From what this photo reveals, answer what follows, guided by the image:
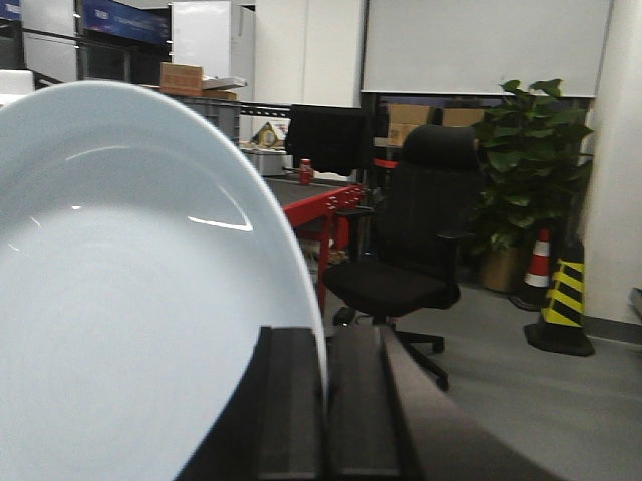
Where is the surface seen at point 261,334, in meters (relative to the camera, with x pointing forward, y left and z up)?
(0.112, 0.013, -0.025)

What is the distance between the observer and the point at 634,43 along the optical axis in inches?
93.63

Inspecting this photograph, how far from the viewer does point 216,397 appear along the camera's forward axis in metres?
0.156

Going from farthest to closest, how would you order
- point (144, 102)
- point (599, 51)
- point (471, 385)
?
point (599, 51) > point (471, 385) > point (144, 102)

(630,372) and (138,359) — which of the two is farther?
(630,372)

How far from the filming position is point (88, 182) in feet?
0.612

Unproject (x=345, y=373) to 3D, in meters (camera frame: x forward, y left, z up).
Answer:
(0.099, -0.005, -0.030)

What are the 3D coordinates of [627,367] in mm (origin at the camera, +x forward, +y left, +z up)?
(2280, -1395, -654)

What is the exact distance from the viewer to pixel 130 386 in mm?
163

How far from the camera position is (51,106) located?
6.84 inches

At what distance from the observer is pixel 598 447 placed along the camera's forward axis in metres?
1.735

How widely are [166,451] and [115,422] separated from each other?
0.065 ft

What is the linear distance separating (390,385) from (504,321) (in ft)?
9.288

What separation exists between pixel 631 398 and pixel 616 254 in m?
0.749

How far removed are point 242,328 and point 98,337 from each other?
53 millimetres

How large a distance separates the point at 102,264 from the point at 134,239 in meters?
0.014

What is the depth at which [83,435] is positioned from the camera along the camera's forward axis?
0.164m

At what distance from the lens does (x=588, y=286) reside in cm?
257.4

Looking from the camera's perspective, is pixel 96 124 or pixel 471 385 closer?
pixel 96 124

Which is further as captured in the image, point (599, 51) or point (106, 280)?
point (599, 51)

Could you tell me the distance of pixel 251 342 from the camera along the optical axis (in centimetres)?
15.5

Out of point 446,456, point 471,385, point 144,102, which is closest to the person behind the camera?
point 446,456

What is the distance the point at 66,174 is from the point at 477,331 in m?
2.623
